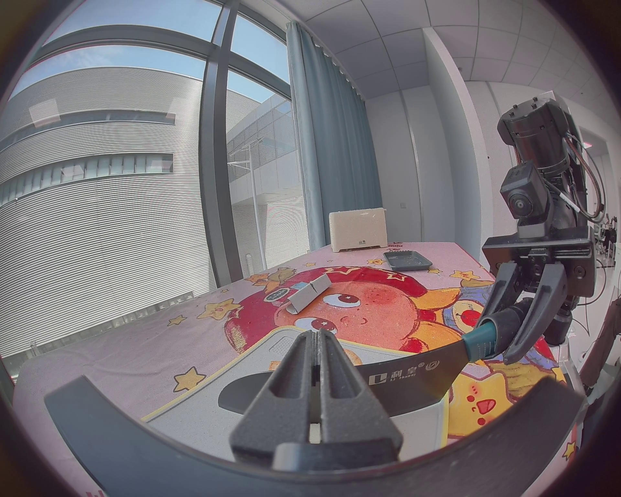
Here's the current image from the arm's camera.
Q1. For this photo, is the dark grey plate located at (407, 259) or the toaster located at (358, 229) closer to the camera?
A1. The dark grey plate.

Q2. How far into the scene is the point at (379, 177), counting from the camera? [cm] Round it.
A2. 282 centimeters.

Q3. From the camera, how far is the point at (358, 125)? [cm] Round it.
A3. 205 centimeters.

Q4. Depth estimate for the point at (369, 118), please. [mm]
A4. 2581 millimeters.

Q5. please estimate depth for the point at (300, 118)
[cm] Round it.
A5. 98 centimeters.

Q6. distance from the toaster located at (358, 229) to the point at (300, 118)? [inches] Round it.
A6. 36 inches.

